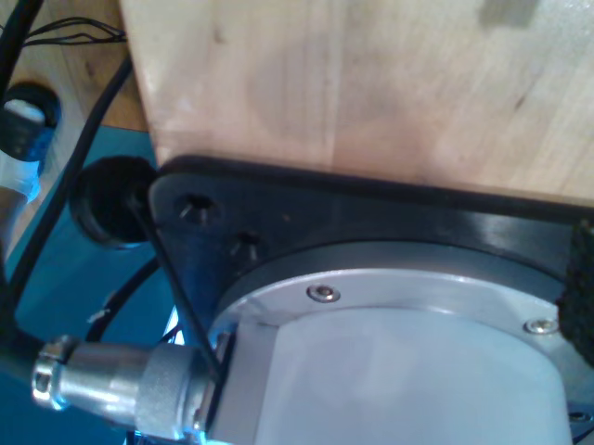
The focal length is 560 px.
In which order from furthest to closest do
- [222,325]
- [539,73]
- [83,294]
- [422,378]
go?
[83,294], [222,325], [422,378], [539,73]

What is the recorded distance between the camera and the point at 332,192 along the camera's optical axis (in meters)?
0.123

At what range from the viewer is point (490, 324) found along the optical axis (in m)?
0.139

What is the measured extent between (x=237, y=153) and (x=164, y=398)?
68mm

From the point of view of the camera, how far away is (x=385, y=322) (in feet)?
0.445

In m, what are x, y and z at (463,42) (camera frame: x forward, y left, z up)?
(0.097, -0.029, 0.031)

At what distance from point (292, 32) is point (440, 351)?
7.7 cm

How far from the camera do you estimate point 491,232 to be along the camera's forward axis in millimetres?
125

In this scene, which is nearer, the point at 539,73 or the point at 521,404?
the point at 539,73

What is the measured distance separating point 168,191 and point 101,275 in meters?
0.816

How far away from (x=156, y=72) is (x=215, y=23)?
19 mm

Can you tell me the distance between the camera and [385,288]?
0.137 metres

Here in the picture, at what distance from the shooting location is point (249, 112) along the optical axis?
0.117m

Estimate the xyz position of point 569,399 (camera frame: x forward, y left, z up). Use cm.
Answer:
(16.5, -7.9, -5.0)

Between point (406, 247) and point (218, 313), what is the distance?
2.27 inches

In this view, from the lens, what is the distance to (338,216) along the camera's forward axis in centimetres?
12.9

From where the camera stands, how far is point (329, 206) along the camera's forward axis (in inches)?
4.99

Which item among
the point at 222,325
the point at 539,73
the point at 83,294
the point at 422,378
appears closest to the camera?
the point at 539,73

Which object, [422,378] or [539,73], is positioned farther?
[422,378]

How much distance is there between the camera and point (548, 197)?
0.121 meters

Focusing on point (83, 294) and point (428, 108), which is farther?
point (83, 294)

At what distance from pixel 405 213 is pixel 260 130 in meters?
0.037

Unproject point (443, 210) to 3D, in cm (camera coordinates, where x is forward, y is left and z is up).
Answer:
(12.2, -3.2, 0.3)
